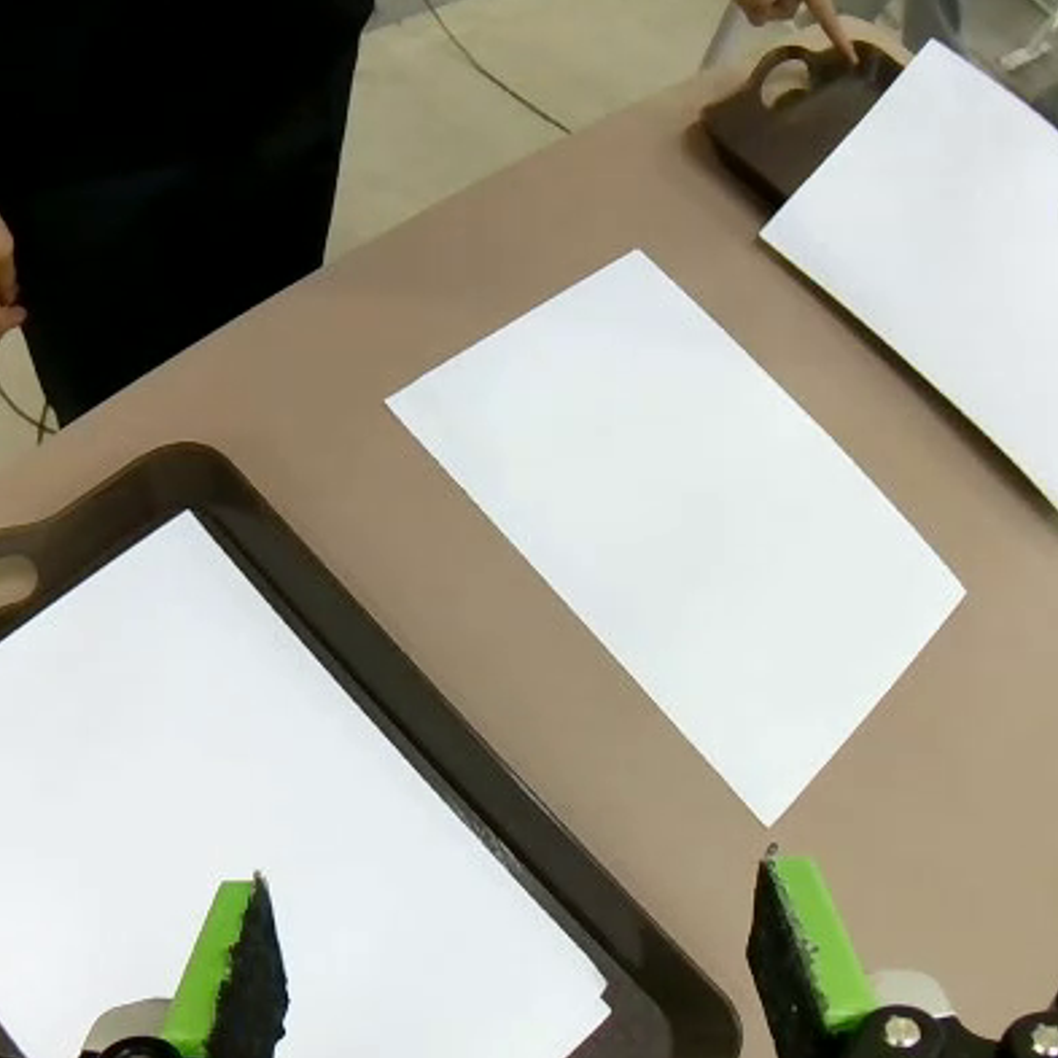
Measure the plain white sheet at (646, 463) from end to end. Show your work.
Physical span ≈ 29.5 cm
Edge pixels: (518, 321), (868, 709)
Span in pixels = sqrt((868 - 518)^2 + (709 - 321)^2) = 523 px
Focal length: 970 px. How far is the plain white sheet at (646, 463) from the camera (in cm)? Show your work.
Distance = focal length * physical span / span in pixels = 970 * 29.5 / 523 = 54.7 cm
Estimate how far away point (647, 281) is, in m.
0.574
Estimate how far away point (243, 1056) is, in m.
0.114
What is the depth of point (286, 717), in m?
0.431
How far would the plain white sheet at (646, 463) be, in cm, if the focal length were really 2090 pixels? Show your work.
Distance = focal length * physical span / span in pixels = 2090 * 29.5 / 523 = 117.9 cm
